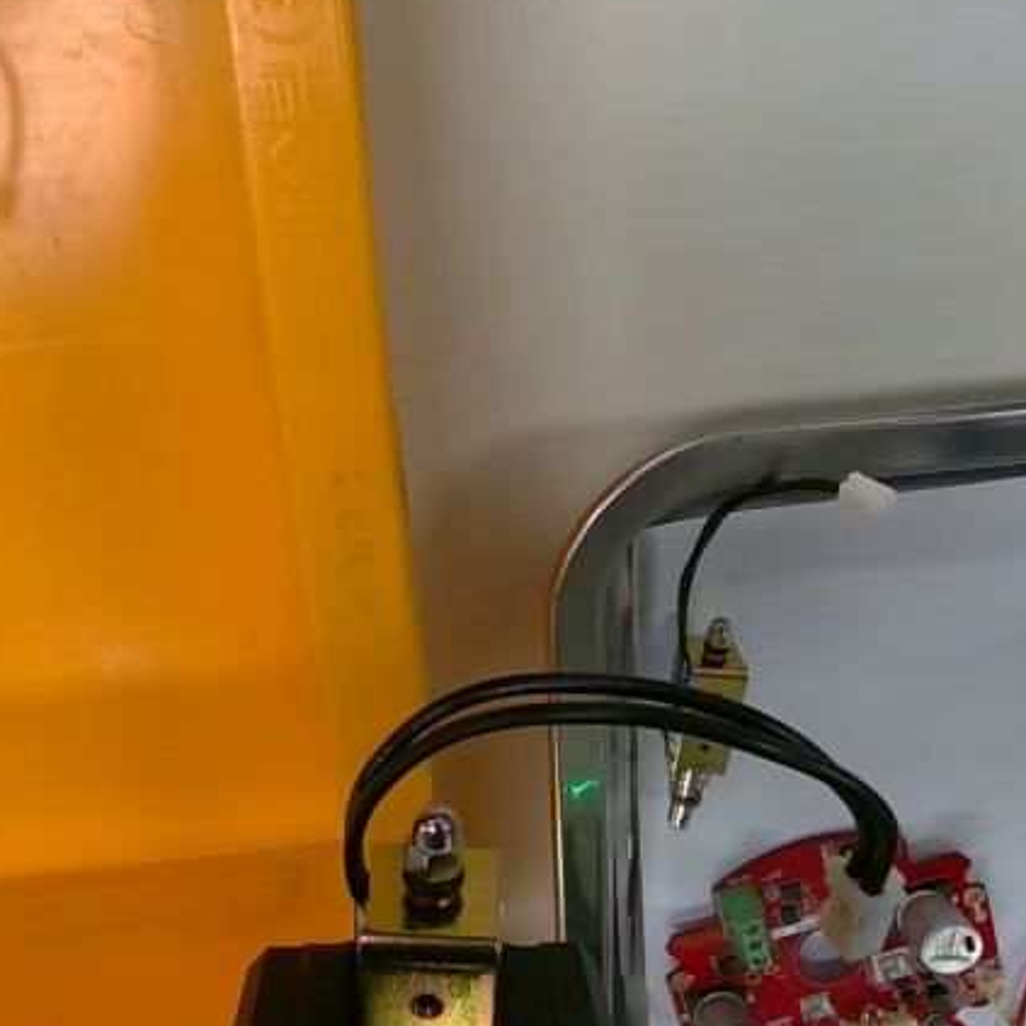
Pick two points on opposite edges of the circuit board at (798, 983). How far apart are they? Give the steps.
Actual size ≈ 9.1 cm
Edges: (681, 1019), (992, 926)
Size in pixels = √((992 - 681)² + (1019 - 926)²) = 325 px
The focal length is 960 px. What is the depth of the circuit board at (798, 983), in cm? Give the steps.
Distance = focal length · actual size / size in pixels = 960 · 9.1 / 325 = 26.9 cm
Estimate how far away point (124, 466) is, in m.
0.21
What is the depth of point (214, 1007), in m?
0.21
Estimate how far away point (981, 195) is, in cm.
19.9
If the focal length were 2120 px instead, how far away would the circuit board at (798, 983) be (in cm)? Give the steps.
Distance = focal length · actual size / size in pixels = 2120 · 9.1 / 325 = 59.4 cm
